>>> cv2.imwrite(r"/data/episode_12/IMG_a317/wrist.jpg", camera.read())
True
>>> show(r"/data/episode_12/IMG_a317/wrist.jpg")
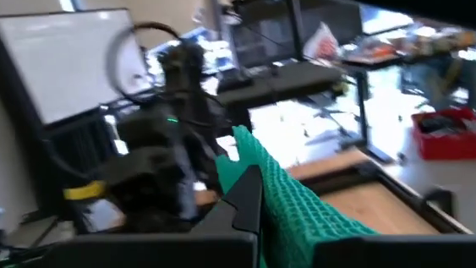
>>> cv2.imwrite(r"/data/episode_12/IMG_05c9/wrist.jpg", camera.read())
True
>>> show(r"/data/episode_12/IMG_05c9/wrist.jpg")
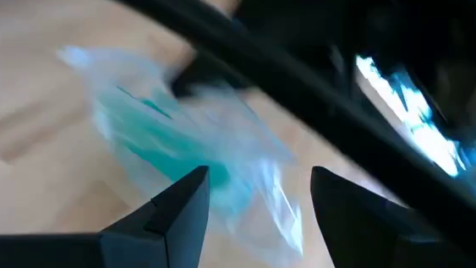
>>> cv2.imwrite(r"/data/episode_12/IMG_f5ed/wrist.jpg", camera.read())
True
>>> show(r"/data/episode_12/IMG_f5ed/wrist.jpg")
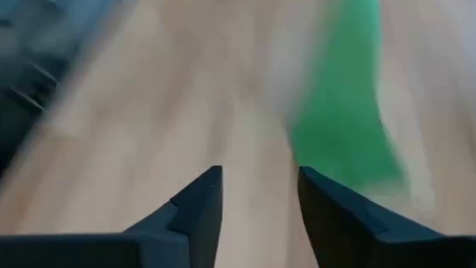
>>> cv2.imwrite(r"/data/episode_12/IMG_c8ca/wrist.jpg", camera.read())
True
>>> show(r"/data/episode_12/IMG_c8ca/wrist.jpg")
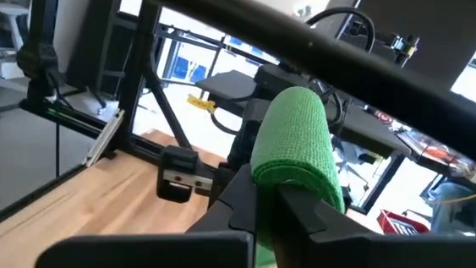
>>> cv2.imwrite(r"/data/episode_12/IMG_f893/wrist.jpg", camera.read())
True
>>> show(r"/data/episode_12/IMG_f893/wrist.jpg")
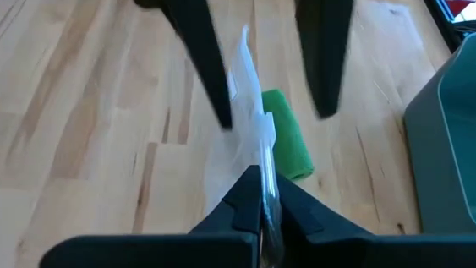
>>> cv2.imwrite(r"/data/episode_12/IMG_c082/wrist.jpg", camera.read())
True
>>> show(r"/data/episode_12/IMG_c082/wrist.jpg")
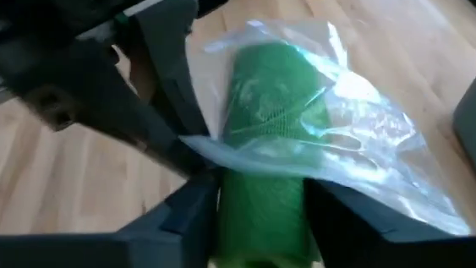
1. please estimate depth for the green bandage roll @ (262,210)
That's 0.08 m.
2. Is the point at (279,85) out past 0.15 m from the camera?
no
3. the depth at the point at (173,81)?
Depth: 0.11 m.
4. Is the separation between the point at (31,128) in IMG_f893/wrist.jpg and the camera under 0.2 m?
no
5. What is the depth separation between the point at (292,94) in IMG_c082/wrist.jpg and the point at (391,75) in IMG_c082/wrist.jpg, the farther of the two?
The point at (391,75) in IMG_c082/wrist.jpg is 0.23 m farther back.
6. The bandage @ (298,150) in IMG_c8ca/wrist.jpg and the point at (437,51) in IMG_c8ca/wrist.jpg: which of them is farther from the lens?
Farther: the point at (437,51) in IMG_c8ca/wrist.jpg
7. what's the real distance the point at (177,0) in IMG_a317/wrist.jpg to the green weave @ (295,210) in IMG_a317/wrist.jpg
Somewhere around 3.45 m.
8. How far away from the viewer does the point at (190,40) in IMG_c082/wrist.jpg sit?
I'd estimate 0.38 m.
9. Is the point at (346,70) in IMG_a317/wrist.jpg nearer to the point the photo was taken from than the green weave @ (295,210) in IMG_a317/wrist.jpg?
no
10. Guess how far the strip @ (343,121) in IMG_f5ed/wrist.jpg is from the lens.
It's 0.29 m away.
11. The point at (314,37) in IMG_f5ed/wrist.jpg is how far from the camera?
I'd say 0.36 m.
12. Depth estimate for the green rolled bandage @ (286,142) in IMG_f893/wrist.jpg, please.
Estimated at 0.29 m.
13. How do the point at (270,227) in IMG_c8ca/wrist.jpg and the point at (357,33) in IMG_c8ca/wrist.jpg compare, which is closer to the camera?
The point at (270,227) in IMG_c8ca/wrist.jpg is the nearer one.
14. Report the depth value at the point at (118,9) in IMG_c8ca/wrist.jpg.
It's roughly 2.39 m from the lens.
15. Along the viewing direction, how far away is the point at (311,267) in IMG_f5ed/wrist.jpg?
0.22 m.
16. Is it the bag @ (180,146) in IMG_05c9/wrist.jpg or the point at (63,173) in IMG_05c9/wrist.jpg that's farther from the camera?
Probably the bag @ (180,146) in IMG_05c9/wrist.jpg.
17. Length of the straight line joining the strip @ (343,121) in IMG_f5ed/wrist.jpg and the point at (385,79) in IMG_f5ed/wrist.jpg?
Best guess: 0.08 m.
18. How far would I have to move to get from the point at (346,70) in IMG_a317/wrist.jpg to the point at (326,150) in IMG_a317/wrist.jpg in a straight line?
I get 0.80 m.
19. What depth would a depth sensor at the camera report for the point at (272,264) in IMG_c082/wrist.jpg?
The depth is 0.08 m.
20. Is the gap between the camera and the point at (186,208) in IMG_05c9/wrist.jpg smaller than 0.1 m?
yes
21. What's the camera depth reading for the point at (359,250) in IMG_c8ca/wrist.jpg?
The depth is 0.04 m.
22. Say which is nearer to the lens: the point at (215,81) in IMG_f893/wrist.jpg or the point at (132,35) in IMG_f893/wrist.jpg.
The point at (215,81) in IMG_f893/wrist.jpg is nearer.
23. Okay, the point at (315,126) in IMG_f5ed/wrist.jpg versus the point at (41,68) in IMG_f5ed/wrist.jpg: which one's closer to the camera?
The point at (315,126) in IMG_f5ed/wrist.jpg.
